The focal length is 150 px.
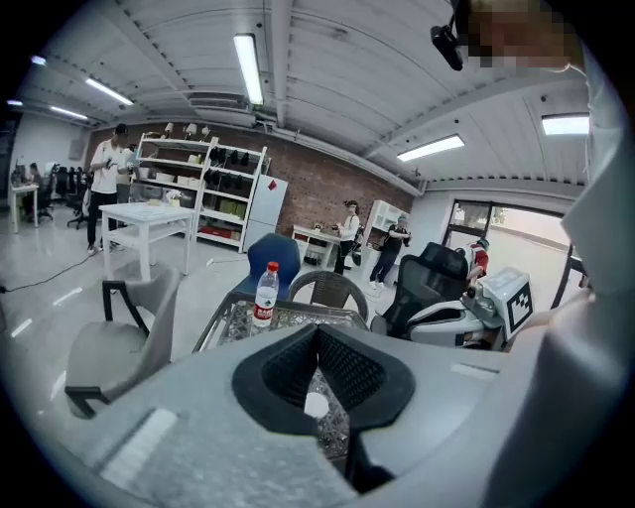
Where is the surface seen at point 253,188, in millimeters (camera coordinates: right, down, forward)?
(-1070, -1082, 2381)

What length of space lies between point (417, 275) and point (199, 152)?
4131 mm

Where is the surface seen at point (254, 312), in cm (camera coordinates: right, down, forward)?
(-19.9, 20.3, 45.0)

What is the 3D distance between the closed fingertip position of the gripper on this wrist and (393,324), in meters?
0.992

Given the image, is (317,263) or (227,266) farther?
(317,263)

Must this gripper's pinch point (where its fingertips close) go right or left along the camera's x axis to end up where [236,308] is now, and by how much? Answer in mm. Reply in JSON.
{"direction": "left", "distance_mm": 309}

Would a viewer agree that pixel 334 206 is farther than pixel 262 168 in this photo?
Yes

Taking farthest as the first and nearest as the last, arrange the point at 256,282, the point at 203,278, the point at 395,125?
the point at 395,125, the point at 203,278, the point at 256,282

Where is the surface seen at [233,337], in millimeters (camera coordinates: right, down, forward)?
(-252, 272, 390)

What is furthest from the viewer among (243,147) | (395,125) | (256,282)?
(243,147)

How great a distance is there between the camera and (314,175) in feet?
10.290

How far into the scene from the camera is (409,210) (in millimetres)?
3763

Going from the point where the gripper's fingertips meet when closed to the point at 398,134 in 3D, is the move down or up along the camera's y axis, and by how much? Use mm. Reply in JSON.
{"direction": "up", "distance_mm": 1907}

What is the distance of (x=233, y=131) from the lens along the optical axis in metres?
2.498

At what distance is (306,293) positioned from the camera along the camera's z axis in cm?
199.9

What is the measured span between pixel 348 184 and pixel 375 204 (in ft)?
2.685

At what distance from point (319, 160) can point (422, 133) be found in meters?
2.102

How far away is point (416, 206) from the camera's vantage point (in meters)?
3.606

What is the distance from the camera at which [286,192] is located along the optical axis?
313.8 cm

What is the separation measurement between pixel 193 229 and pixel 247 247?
1.098 m

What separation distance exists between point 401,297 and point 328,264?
2567 mm

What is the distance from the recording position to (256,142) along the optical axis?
2.691m

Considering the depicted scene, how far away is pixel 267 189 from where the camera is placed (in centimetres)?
248.4

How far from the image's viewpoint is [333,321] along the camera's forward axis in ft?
2.050

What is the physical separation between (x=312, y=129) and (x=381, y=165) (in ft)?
6.224

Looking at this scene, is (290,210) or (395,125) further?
(290,210)

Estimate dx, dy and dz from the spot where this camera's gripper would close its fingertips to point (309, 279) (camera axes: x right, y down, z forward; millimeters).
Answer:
(-54, 164, 988)
